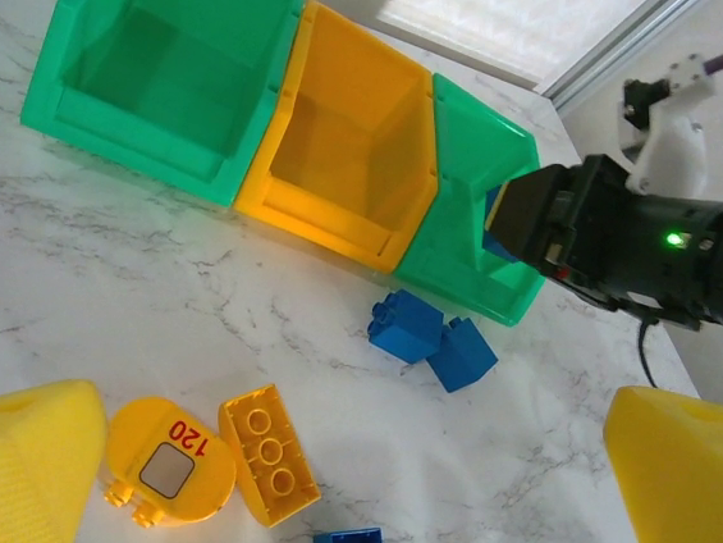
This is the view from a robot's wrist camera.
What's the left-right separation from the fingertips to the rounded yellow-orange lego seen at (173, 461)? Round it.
That's 8 cm left.

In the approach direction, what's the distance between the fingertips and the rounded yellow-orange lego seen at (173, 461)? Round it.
Estimated 8 cm.

